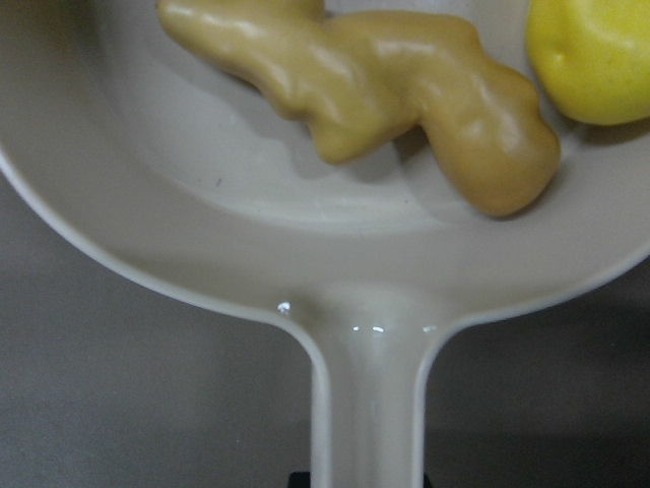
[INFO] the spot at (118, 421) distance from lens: 20.9 cm
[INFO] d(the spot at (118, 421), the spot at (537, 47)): 22.4 cm
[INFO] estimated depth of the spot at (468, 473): 23.3 cm
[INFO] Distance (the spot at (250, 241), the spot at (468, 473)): 16.3 cm
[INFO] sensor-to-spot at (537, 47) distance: 16.0 cm
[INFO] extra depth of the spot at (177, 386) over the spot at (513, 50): 2.7 cm
